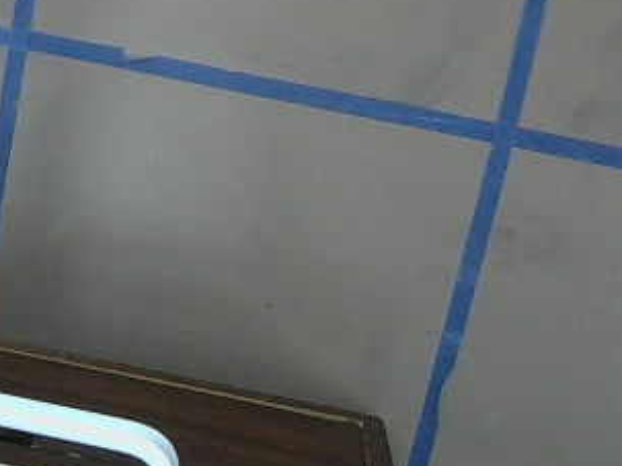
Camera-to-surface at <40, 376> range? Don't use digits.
Four hundred forty-one millimetres

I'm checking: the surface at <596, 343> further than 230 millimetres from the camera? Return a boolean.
True

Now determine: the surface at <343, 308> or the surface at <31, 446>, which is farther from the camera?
The surface at <343, 308>

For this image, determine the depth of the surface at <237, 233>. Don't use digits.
Four hundred seventy-seven millimetres

